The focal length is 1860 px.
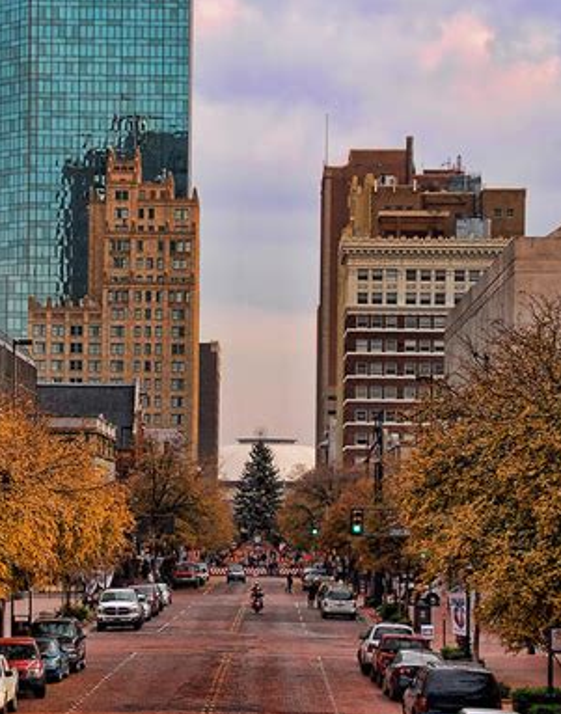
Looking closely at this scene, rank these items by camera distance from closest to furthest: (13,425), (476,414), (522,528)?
(522,528)
(476,414)
(13,425)

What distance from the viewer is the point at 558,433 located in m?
28.5

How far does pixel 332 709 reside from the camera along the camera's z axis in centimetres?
4539

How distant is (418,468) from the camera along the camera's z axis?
47.2 meters

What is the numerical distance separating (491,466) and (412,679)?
10.6 m

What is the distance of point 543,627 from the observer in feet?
97.7

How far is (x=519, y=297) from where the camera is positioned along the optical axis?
69438mm

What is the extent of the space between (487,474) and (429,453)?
1311 cm

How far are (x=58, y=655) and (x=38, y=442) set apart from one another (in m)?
9.82

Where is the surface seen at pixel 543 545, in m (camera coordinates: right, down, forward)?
(3.90, 2.79, 27.82)

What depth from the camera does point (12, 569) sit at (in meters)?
52.7

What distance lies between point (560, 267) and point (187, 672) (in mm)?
22378

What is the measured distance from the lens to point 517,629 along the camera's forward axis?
30152mm

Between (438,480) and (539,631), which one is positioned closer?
(539,631)

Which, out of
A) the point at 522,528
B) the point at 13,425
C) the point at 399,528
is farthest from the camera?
the point at 399,528

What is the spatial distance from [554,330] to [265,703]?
38.7ft

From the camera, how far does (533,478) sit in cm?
2867

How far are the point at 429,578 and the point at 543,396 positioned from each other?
1053cm

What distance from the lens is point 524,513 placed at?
96.6 feet

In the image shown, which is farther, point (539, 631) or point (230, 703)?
point (230, 703)

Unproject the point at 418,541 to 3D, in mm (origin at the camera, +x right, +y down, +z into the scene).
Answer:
(3260, 4364, 44239)

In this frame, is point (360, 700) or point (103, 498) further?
point (103, 498)

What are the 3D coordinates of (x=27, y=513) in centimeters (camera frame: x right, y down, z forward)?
(-666, 412, 4883)
